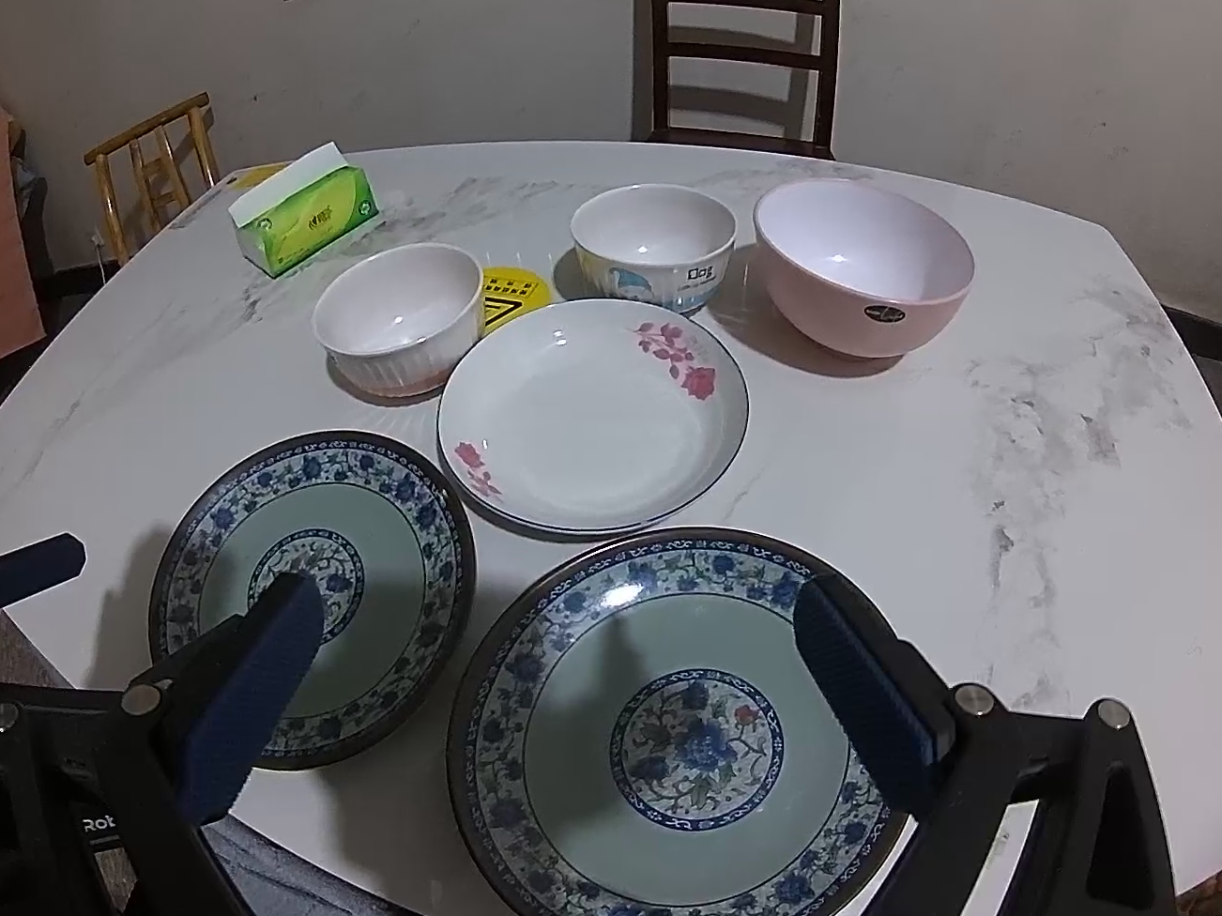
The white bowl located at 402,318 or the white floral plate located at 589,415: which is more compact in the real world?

The white bowl.

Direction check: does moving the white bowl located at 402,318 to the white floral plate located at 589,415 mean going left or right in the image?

Right.

